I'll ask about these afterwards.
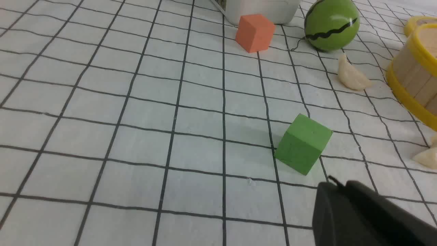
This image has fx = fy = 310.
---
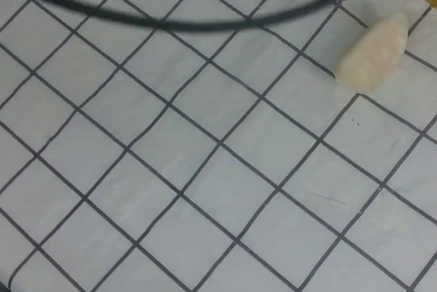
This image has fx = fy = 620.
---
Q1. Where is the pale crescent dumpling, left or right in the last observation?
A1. Right

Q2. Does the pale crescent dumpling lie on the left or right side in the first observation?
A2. Right

